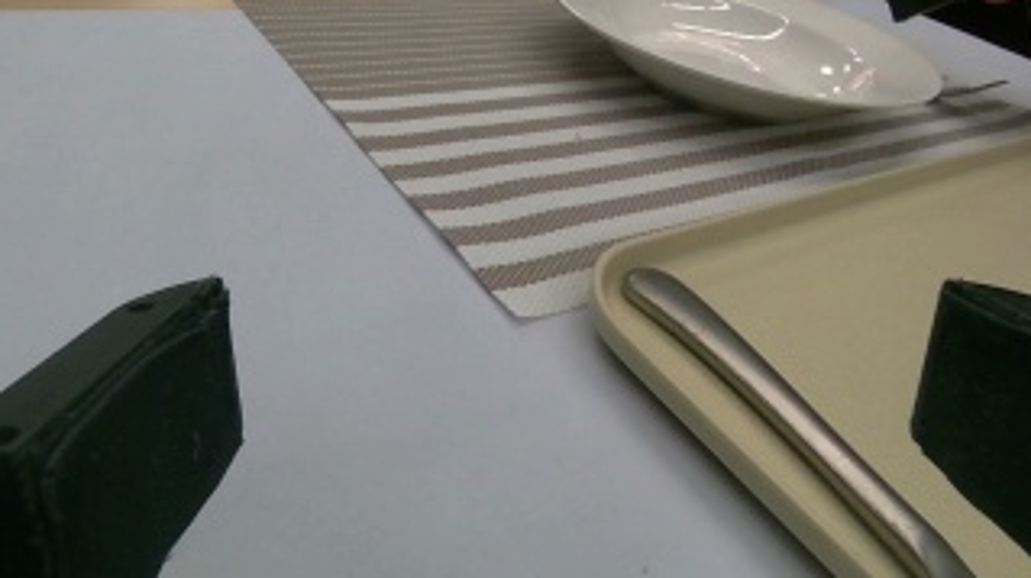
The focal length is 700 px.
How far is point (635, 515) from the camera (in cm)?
16.0
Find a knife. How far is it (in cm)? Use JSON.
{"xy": [786, 424], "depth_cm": 18.0}
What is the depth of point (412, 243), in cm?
22.8
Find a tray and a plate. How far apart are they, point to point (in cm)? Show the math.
Tray: at (848, 279), depth ≈ 25.0 cm
Plate: at (738, 30), depth ≈ 44.2 cm
Gap in the image plane ≈ 16.4 cm
Depth gap = 44.2 − 25.0 = 19.2 cm
Distance = √(gap in the image plane² + depth gap²) = √(16.4² + 19.2²) = 25.3 cm
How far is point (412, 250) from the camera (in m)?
0.23
